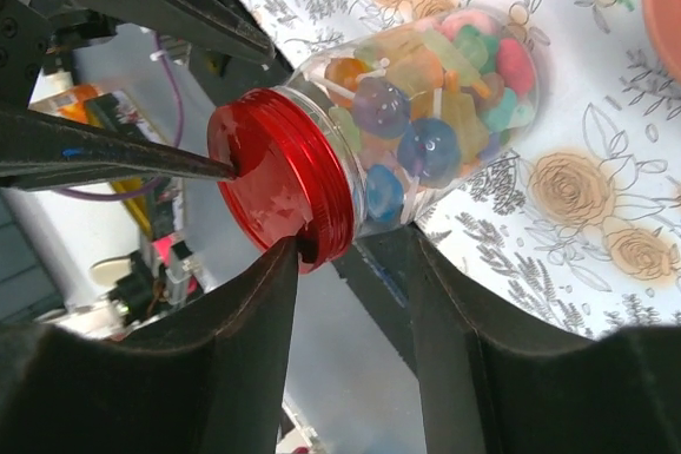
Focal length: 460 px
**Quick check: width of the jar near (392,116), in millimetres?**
The jar near (392,116): about 70 mm.

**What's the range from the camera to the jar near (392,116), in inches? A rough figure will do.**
Looks like 6 in.

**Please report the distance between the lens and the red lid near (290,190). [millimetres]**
I'd say 139 mm.

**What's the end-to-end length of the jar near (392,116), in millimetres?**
My estimate is 140 mm.

